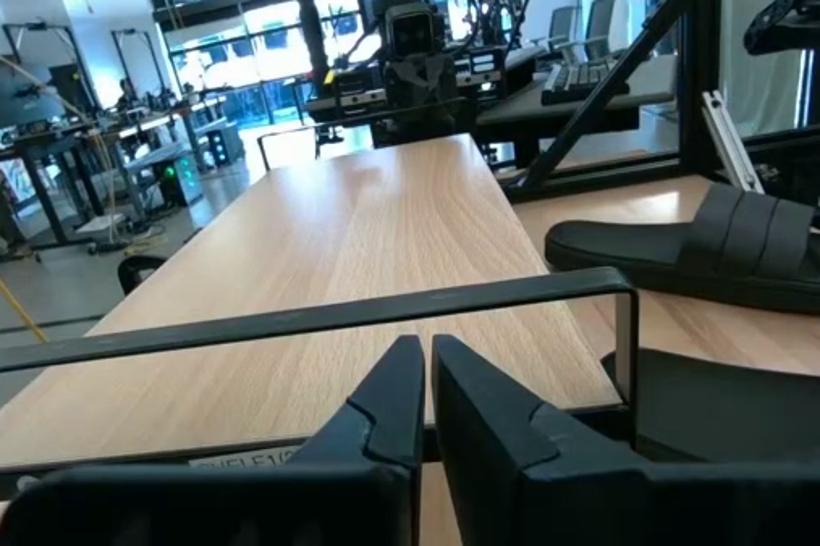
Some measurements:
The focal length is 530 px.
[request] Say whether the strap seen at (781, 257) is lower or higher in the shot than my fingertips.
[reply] higher
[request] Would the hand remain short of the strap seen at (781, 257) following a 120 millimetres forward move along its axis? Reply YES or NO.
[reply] YES
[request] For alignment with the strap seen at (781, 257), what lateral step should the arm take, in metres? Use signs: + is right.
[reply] +0.278
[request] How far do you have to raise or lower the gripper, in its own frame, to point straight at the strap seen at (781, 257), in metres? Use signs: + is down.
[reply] +0.068
